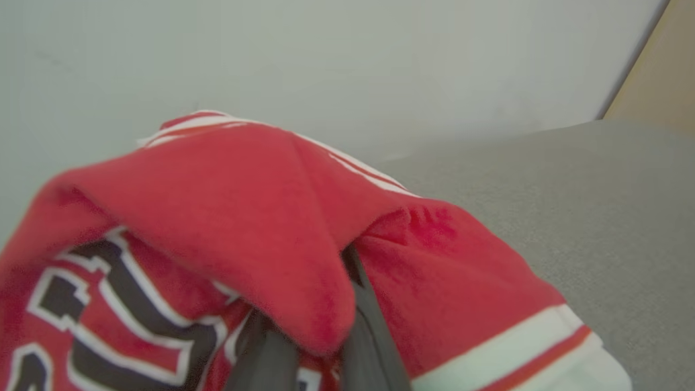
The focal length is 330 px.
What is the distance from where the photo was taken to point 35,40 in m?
0.353

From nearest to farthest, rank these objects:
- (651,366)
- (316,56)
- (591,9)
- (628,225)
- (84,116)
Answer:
1. (651,366)
2. (628,225)
3. (84,116)
4. (316,56)
5. (591,9)

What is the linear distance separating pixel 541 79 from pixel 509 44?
0.481 ft

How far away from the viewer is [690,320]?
8.95 inches

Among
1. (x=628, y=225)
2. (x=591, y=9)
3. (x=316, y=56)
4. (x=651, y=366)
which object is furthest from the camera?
(x=591, y=9)

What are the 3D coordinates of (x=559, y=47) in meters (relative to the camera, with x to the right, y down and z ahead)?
(0.430, -0.301, 0.701)

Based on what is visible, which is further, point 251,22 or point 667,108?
point 667,108

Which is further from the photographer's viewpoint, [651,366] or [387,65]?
[387,65]

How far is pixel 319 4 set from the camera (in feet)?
1.548

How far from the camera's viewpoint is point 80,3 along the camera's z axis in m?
0.356

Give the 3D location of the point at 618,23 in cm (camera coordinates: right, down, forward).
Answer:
(57.4, -36.4, 72.9)

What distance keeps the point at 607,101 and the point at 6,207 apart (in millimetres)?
1263

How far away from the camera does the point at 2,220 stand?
0.434 meters

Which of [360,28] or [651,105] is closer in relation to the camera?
[360,28]

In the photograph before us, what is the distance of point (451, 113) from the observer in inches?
27.18

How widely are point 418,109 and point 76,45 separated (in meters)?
0.537

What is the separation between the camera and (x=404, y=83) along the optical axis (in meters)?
0.605

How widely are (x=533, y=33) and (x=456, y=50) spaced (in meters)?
0.173

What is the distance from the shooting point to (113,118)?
0.434 metres

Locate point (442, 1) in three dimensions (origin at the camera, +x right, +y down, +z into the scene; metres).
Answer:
(0.149, -0.306, 0.540)

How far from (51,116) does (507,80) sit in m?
0.778

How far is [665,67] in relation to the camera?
0.807m

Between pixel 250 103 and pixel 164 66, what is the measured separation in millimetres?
125
